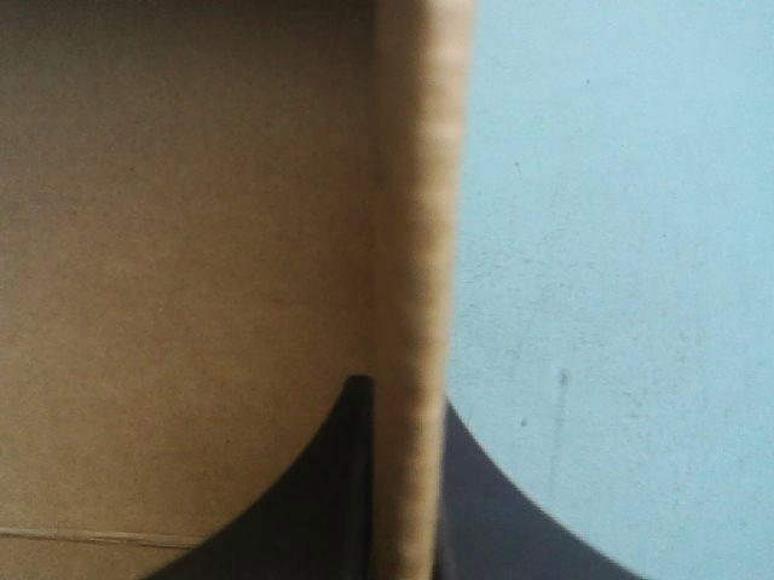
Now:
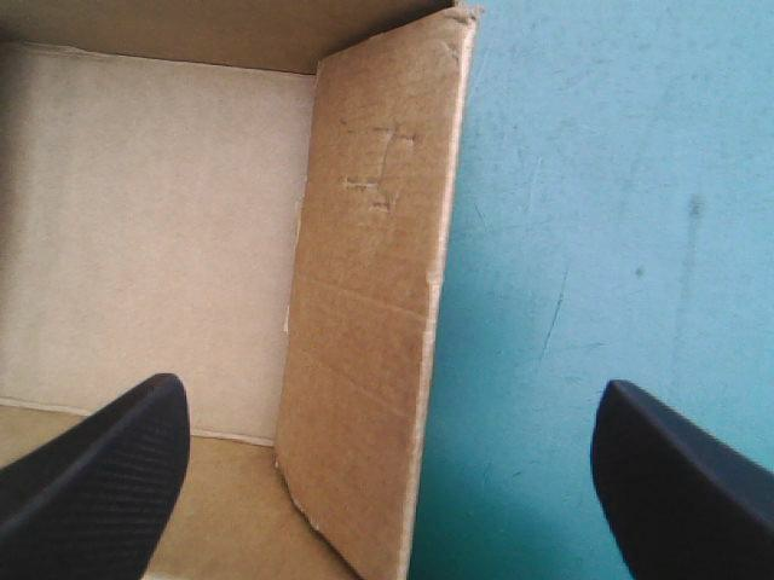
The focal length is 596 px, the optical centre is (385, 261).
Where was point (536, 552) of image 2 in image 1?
out of view
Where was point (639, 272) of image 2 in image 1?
[523, 423]
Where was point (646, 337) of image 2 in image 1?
[528, 478]
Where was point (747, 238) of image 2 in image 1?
[601, 405]
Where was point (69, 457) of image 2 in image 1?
on the gripper
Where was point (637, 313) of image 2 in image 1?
[522, 457]
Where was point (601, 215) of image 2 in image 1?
[496, 376]
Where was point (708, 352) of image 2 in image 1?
[575, 493]
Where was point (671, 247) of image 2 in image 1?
[547, 406]
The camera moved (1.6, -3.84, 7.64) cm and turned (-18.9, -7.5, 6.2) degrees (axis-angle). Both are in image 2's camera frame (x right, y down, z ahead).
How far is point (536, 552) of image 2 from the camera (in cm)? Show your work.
Same point in image 1: out of view, so can't triangulate
Depth: about 27.6 cm
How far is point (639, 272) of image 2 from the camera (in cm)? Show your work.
Same point in image 1: (523, 423)
Lens distortion: small
Corrected for the turn = (523, 423) rotated by (18.9, 7.5, -6.2) degrees = (610, 205)
Shift in y = 205 - 272 = -67 px
Pixels from centre = 205 - 261 = -56 px
Depth = (focal length * move down - pixels from centre * move ahead) / shift = (596 * (-3.84) - (-56) * 7.64) / (-67) = (-2288.64 - (-427.84)) / (-67) = -1860.8 / (-67) = 27.8 cm
